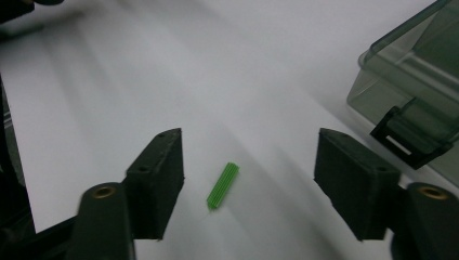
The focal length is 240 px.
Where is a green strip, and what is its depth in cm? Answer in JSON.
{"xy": [220, 189], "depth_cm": 12.0}
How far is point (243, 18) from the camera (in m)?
0.20
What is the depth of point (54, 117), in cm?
16.3
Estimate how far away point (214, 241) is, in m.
0.11
